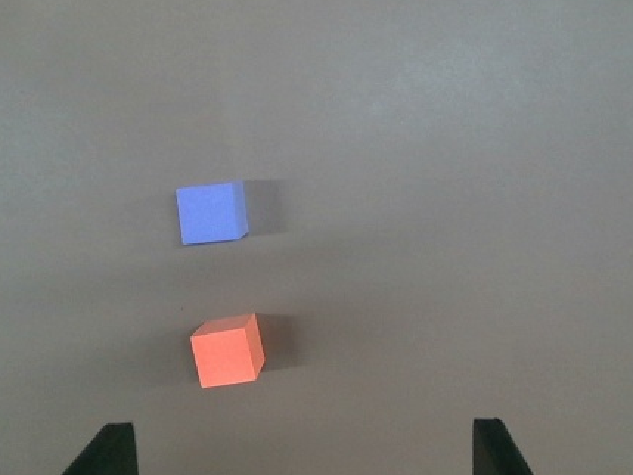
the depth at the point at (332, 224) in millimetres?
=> ~664 mm
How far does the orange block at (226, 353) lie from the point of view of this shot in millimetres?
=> ~632 mm
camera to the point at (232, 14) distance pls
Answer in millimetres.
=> ~636 mm
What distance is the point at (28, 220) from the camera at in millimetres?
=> ~696 mm
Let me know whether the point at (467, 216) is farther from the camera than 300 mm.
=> yes
